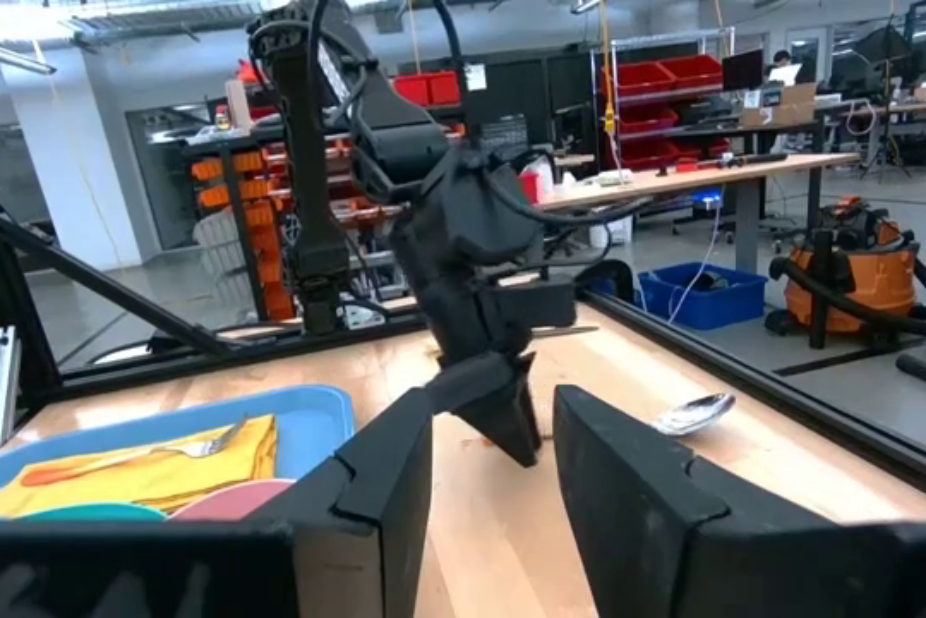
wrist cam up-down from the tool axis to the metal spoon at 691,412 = 169 millimeters down.
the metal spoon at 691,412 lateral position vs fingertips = 188 millimeters right.
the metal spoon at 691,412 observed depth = 431 millimeters.
